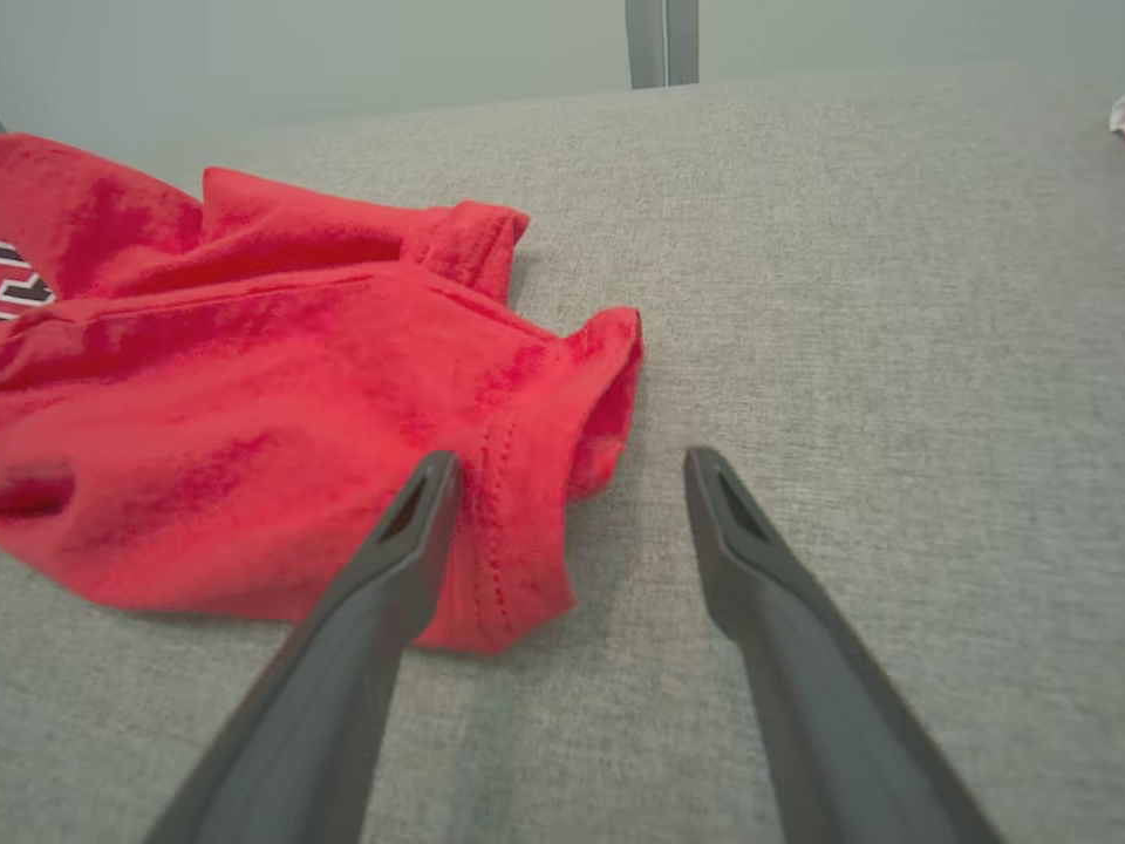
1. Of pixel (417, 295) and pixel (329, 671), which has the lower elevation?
pixel (417, 295)
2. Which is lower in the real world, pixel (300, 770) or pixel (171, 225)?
pixel (171, 225)
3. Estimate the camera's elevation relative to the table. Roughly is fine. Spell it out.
twelve centimetres
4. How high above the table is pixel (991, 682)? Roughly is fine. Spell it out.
zero centimetres
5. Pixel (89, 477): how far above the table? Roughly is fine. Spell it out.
three centimetres
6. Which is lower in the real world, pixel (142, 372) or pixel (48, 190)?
pixel (142, 372)
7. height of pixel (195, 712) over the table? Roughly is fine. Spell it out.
zero centimetres
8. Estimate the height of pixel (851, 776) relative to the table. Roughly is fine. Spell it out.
five centimetres
